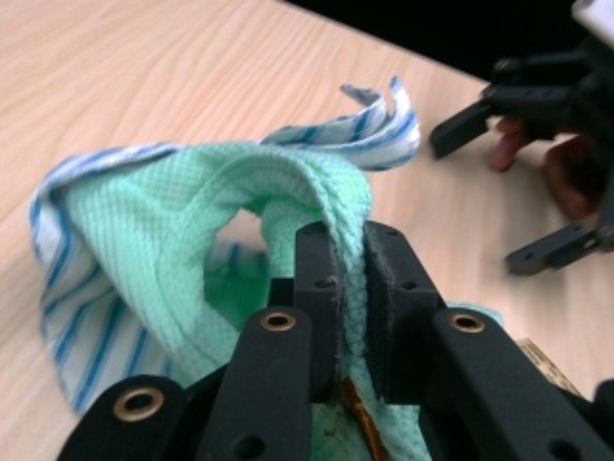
- real distance pixel (545,191) to pixel (79,323): 11.6 in
- pixel (323,116) camera depth: 11.3 in
- nearest pick (pixel (142,308), pixel (545,191)): pixel (142,308)
- measured depth of pixel (472,342): 2.6 in
